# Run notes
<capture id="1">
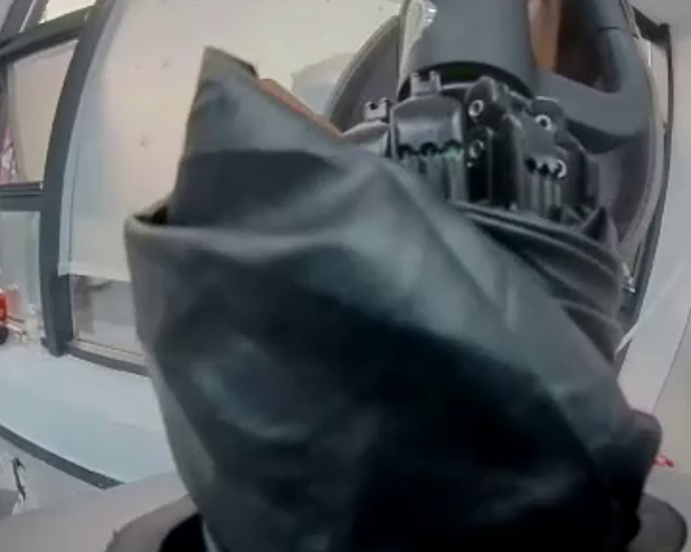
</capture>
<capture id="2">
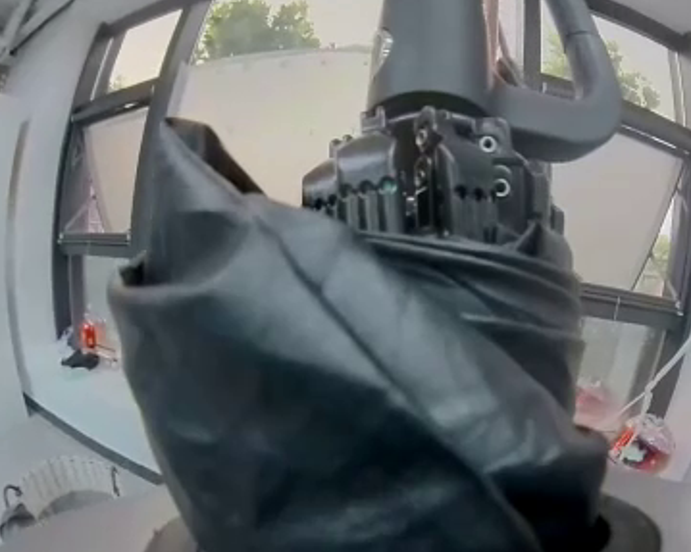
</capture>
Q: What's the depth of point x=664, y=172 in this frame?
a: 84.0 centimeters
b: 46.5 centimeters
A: a: 84.0 centimeters
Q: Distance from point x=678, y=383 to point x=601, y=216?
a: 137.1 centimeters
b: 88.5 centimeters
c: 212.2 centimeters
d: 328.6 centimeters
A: b: 88.5 centimeters
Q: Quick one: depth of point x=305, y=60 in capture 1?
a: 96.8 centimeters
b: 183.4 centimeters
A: a: 96.8 centimeters
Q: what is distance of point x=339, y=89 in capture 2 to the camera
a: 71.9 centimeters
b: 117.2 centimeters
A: b: 117.2 centimeters
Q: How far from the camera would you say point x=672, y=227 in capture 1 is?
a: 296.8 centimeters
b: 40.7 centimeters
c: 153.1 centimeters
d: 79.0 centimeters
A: d: 79.0 centimeters
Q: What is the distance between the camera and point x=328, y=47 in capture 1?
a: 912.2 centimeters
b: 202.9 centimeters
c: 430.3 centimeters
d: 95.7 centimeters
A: d: 95.7 centimeters
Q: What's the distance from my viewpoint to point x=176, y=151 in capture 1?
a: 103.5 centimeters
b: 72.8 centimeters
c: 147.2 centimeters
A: a: 103.5 centimeters
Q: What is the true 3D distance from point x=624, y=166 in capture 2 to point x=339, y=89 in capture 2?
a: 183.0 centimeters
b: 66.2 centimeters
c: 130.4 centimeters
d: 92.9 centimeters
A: c: 130.4 centimeters
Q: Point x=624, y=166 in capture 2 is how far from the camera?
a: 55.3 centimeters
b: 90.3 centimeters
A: b: 90.3 centimeters
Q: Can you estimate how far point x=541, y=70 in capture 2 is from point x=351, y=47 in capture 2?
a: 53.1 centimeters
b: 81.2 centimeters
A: b: 81.2 centimeters
